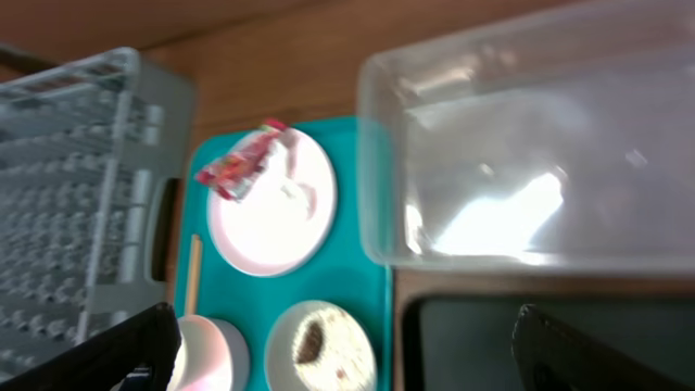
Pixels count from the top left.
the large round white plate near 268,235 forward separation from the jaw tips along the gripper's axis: 12.2 inches
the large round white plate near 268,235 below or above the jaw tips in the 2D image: Above
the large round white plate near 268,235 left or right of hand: Left
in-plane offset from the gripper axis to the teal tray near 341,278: 0.2 inches left / 7.1 inches down
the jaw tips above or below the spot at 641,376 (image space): Above
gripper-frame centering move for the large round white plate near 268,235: 3.8 inches left / 6.3 inches down
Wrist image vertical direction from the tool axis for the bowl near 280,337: Down
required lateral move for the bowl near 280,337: Left
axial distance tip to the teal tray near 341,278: 9.9 inches
